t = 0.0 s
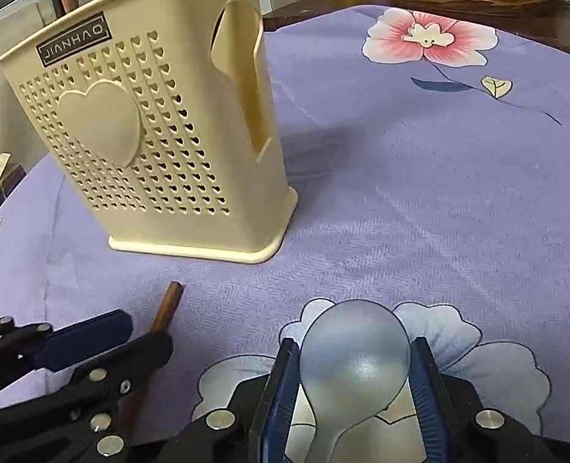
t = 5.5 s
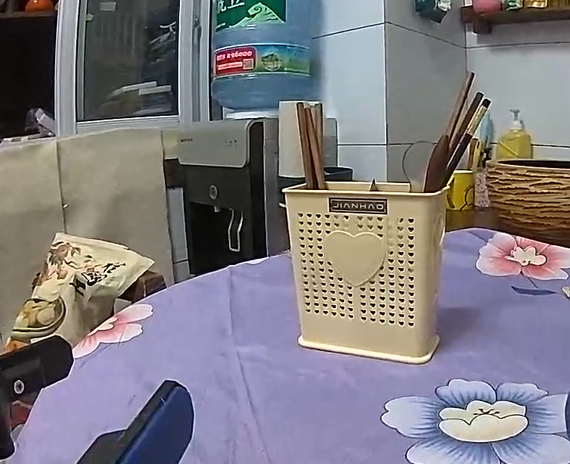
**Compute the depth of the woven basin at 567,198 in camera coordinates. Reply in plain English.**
Approximately 28.9 inches.

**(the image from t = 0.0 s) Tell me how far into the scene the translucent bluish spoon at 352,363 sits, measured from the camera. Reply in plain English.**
The camera is 4.7 inches from the translucent bluish spoon at 352,363.

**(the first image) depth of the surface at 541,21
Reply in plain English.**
The surface at 541,21 sits about 17.9 inches away.

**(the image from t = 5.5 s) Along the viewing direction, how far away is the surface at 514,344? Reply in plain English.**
15.7 inches from the camera.

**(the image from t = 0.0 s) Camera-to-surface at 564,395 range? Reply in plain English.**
The depth is 4.3 inches.

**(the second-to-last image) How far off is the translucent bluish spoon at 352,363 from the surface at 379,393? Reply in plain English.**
approx 0.5 inches

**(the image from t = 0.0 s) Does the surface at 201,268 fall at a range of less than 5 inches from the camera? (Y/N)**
N

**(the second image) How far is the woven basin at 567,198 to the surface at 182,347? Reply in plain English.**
Just about 27.4 inches.

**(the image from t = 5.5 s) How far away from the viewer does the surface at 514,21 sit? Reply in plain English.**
It's 43.5 inches away.

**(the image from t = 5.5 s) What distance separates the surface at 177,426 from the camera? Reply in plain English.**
Estimated at 4.2 inches.

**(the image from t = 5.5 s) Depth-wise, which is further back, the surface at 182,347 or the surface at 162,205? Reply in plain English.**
The surface at 162,205 is the farther one.

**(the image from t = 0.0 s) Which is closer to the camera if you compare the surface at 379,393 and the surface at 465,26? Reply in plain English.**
The surface at 379,393 is the nearer one.

